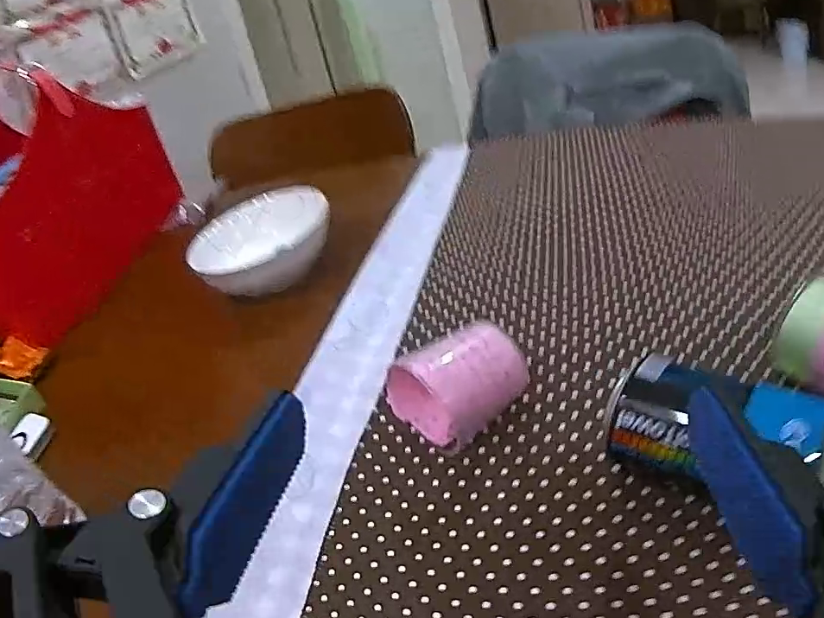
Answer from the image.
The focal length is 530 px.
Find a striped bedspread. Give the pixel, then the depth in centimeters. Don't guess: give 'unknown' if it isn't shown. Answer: unknown
